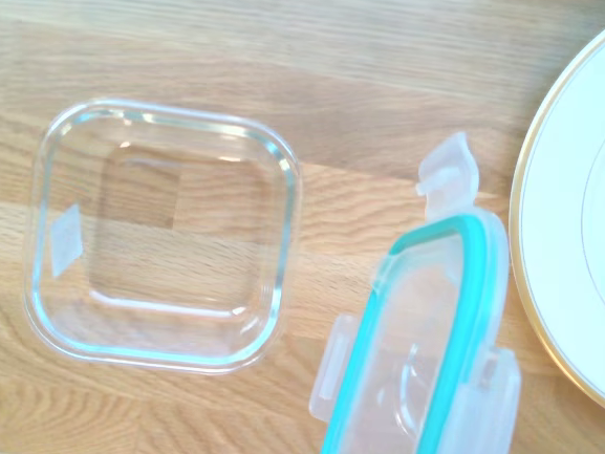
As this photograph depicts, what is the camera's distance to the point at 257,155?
1.179 feet

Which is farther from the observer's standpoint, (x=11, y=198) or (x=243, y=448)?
(x=243, y=448)

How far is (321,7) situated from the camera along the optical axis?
0.356m

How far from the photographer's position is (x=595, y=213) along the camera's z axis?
0.361 m

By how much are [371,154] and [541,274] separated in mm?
117

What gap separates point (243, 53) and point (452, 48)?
119 mm

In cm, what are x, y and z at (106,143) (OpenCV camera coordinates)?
(-11.0, -4.7, 35.3)

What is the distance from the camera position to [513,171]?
0.372m

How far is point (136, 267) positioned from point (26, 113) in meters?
0.104

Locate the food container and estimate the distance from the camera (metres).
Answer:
[159,236], 0.360 metres

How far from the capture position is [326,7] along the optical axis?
356 millimetres

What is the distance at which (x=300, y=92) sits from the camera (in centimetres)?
35.9

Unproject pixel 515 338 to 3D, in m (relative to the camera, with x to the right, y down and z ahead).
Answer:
(0.129, 0.067, 0.383)

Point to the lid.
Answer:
(427,362)

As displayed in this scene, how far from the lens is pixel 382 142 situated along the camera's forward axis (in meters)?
0.364

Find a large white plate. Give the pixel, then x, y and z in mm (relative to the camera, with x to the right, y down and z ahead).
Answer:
(584, 236), at (160, 5, 361)

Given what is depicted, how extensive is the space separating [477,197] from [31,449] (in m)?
0.299

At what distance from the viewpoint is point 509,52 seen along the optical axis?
1.198ft
